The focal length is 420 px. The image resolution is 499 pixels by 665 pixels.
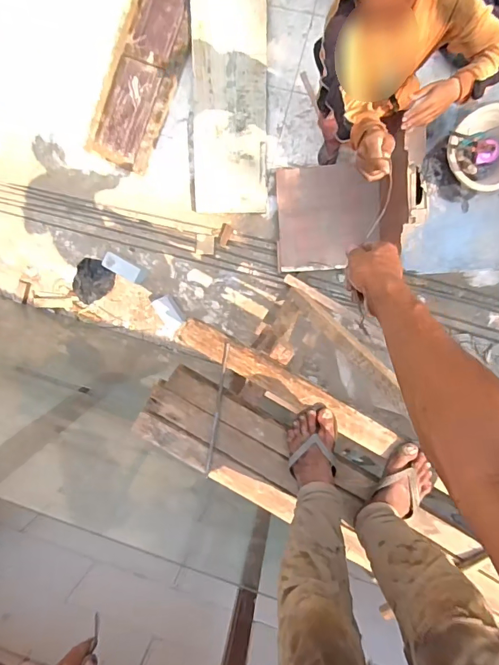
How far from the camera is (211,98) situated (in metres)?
2.236

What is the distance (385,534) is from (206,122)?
218.7 cm

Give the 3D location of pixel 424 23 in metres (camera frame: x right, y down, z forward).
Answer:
(0.455, -0.803, 1.088)

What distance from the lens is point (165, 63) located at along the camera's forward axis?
91.20 inches

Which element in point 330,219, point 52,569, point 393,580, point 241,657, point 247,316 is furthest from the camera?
point 247,316

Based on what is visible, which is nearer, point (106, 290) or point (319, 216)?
point (319, 216)

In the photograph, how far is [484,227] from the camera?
1.523m

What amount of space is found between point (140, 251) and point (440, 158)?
70.49 inches

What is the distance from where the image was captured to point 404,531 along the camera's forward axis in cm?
73.1

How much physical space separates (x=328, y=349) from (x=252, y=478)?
1.461 metres

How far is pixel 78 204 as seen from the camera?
2.661 m

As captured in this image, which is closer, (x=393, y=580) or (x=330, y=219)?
(x=393, y=580)

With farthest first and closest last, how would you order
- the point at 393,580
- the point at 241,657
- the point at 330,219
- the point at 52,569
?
the point at 330,219, the point at 52,569, the point at 241,657, the point at 393,580

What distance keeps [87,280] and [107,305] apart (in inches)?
7.75

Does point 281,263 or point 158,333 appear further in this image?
point 158,333

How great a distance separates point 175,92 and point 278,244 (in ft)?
3.355

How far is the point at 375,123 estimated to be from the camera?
2.732 feet

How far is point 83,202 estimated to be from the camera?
2.655m

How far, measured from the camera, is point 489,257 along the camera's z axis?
1.551 meters

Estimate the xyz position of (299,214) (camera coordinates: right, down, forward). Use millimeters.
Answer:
(276, -656, 2331)

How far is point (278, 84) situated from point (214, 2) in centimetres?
48.9

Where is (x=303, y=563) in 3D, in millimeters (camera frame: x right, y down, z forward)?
(82, 353, 641)

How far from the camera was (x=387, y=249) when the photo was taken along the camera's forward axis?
541mm
